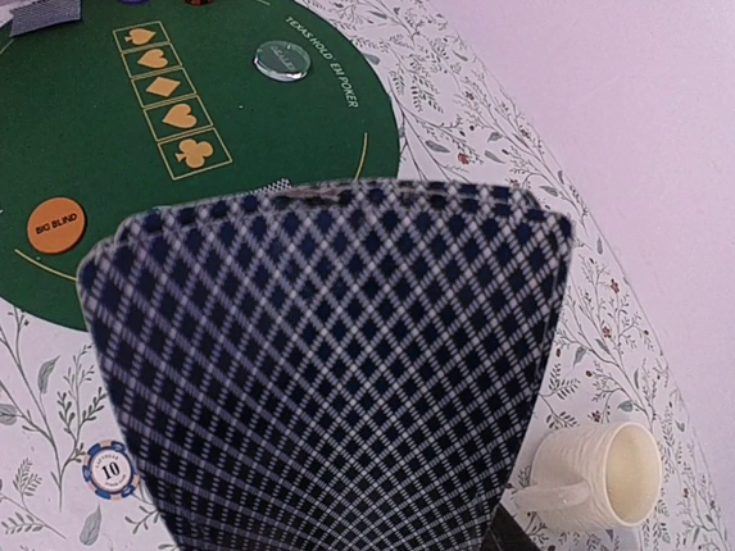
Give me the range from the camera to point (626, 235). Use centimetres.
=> The camera is 50.3 centimetres from point (626, 235).
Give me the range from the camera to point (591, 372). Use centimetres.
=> The camera is 42.4 centimetres from point (591, 372).
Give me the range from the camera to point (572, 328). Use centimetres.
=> The camera is 43.7 centimetres from point (572, 328).
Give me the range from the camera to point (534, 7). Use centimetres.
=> The camera is 49.3 centimetres from point (534, 7).
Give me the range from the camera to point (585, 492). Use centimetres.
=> The camera is 27.4 centimetres from point (585, 492).
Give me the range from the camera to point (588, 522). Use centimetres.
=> The camera is 28.6 centimetres from point (588, 522).
